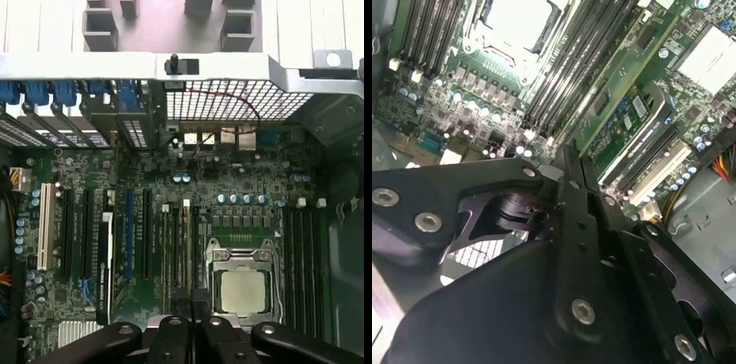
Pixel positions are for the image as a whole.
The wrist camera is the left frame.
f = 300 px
Could you estimate how far point (287,256) is from the camera?
(A) 0.31 m (B) 1.41 m (C) 0.66 m

A

Which is further off, point (258,79) or point (343,221)?
(A) point (343,221) (B) point (258,79)

A

the camera and the socket near (242,292) more than 0.5 m apart?
(A) No (B) Yes

A

